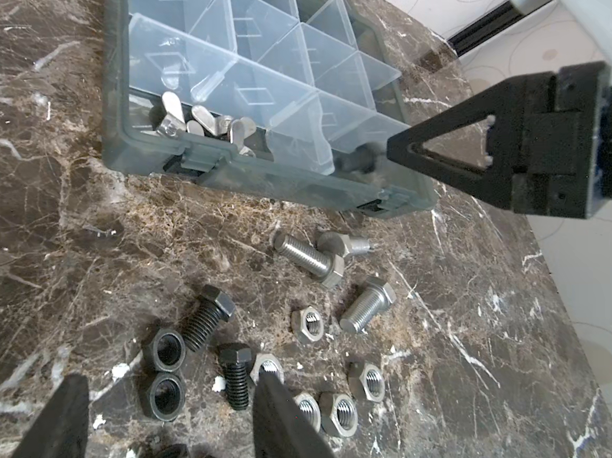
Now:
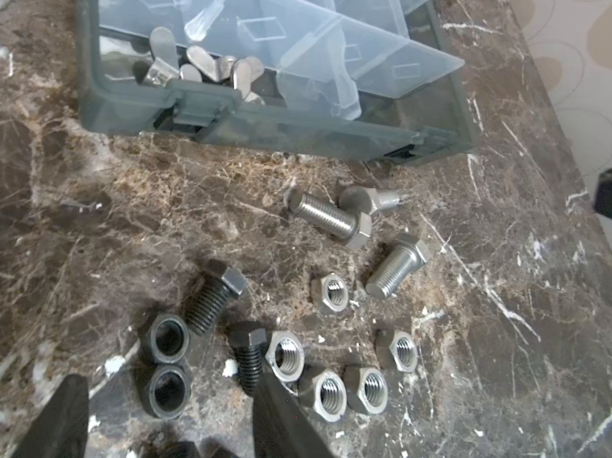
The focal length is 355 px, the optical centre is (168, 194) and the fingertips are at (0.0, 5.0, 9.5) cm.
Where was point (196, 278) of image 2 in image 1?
[192, 301]
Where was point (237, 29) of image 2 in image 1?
[235, 94]
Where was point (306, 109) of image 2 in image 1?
[289, 163]
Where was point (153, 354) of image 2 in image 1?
[154, 363]
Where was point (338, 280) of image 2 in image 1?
[314, 313]
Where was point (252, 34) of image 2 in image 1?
[247, 99]
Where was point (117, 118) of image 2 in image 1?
[136, 161]
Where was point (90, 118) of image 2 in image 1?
[112, 158]
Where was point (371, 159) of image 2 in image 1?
[345, 210]
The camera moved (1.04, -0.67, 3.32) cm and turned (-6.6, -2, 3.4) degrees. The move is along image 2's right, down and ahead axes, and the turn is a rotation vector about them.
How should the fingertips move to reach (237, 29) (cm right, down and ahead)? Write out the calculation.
Same point in image 1: (235, 94)
Lens distortion: small, but non-square pixels can throw off triangulation
Depth by eye ≈ 21.4 cm
Right of the camera ≈ 4.2 cm
Down from the camera ≈ -9.3 cm
Offset = (right, down, depth) − fingertips = (4.2, -9.3, 21.4) − (0.0, 5.0, 9.5) = (4.2, -14.3, 11.9) cm
Between the fingers? no
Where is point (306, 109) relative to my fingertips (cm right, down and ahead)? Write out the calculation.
Same point in image 1: (289, 163)
Lens distortion: small
With the camera's turn undone = (289, 163) rotated by (6.6, 2, -3.4) degrees = (302, 113)
Parallax in x = 302 − 306 = -4 px, too small to triangulate
Depth by eye ≈ 23.1 cm
Right of the camera ≈ 9.0 cm
Down from the camera ≈ -5.2 cm
Offset = (right, down, depth) − fingertips = (9.0, -5.2, 23.1) − (0.0, 5.0, 9.5) = (9.0, -10.2, 13.6) cm
Between the fingers? no
